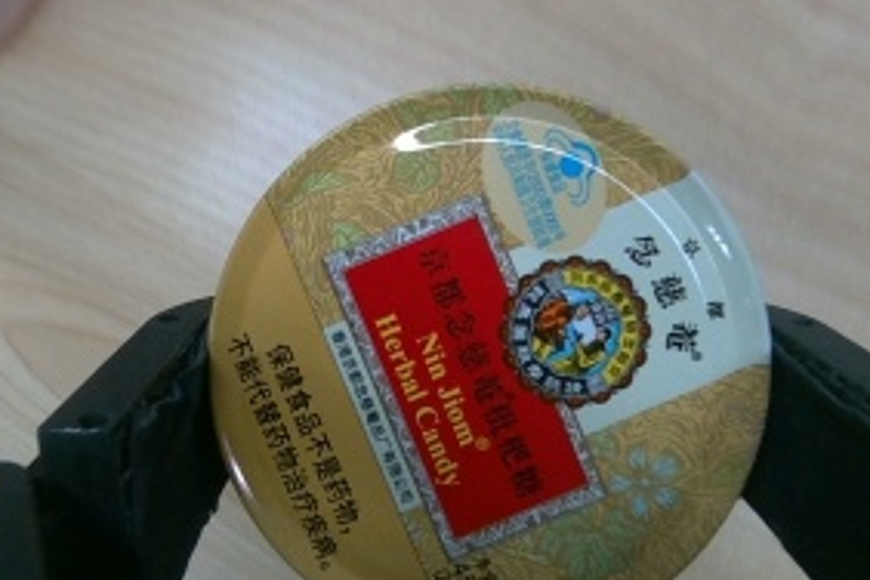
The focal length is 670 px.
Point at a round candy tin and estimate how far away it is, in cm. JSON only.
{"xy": [492, 343], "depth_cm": 7.6}
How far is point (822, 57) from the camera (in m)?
0.191
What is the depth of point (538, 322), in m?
0.075
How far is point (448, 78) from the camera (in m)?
0.188
